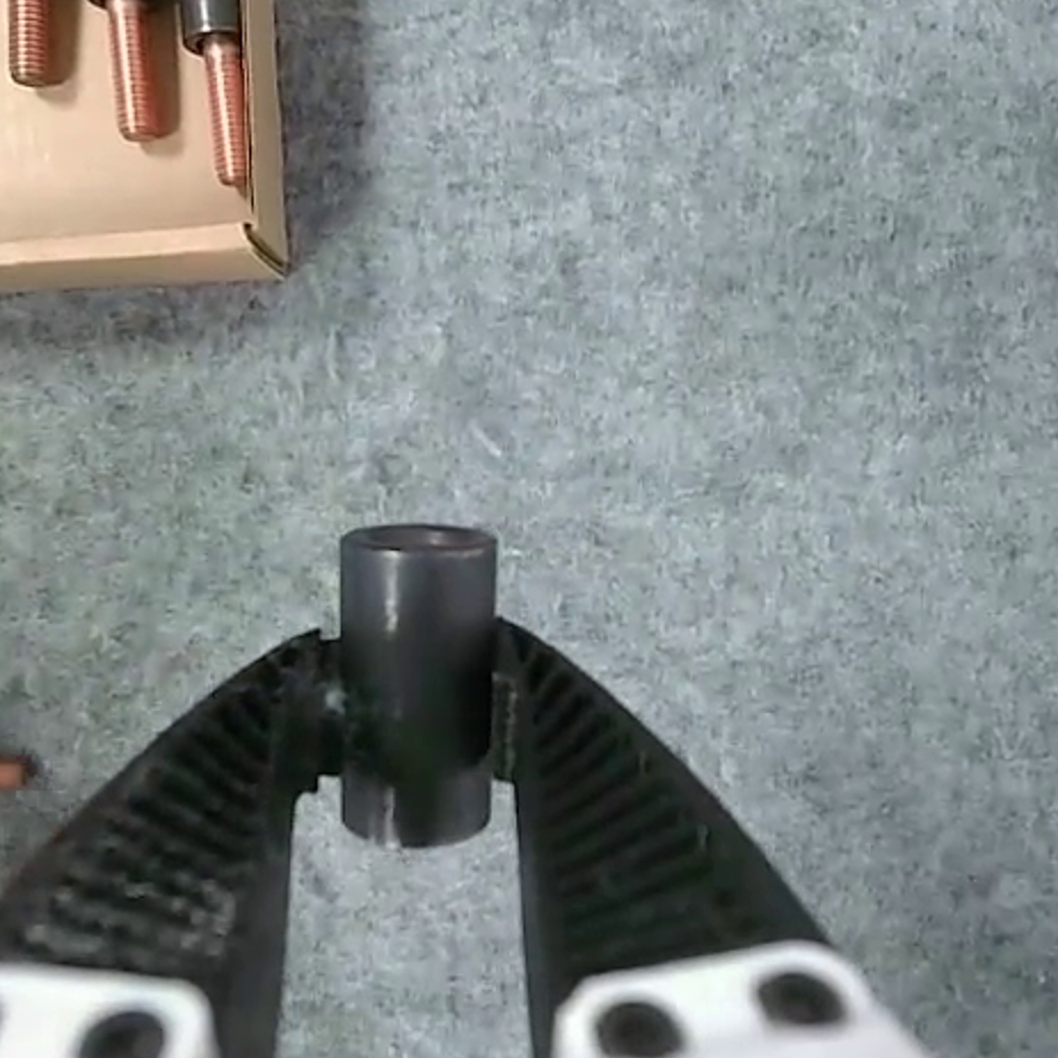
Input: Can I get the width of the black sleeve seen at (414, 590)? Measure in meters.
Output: 0.018 meters
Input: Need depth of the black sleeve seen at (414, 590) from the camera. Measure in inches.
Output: 4.8 inches
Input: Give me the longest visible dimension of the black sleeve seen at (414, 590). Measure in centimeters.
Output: 3.9 centimeters
